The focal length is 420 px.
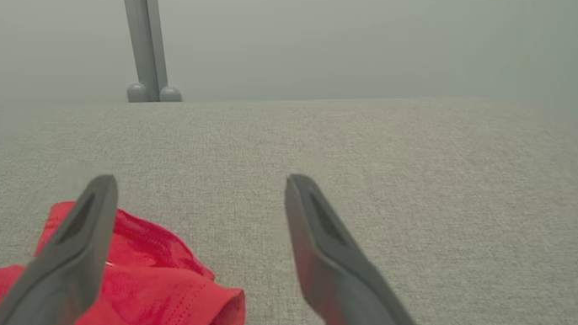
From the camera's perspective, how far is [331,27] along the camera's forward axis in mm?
703

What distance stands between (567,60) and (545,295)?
638 mm

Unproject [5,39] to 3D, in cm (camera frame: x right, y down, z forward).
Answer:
(-51.4, -22.8, 66.5)

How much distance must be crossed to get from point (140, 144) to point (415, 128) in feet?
0.833

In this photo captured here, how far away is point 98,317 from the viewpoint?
168mm

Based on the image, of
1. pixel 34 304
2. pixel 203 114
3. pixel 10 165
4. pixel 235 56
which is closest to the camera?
pixel 34 304

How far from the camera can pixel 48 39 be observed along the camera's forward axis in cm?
67.5

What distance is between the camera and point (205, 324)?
18.5 cm

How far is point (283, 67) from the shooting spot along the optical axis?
74.0cm

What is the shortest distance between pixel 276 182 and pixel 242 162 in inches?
1.50

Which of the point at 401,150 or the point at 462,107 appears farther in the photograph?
the point at 462,107

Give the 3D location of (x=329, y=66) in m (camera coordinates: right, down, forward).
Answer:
(0.066, -0.166, 0.745)

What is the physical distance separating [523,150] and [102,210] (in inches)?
15.54

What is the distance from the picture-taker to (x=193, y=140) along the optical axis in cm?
37.3

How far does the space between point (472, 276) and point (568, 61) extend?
65.2cm

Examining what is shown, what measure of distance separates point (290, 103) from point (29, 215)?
279mm

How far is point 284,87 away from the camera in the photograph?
2.504 feet

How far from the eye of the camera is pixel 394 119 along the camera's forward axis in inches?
16.99

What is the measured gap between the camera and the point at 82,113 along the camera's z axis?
1.356 ft

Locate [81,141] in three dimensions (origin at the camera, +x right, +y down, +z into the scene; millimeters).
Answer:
(-193, -19, 359)

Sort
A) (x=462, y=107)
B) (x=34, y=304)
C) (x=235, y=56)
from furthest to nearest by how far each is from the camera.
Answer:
(x=235, y=56)
(x=462, y=107)
(x=34, y=304)

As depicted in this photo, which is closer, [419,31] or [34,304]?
[34,304]
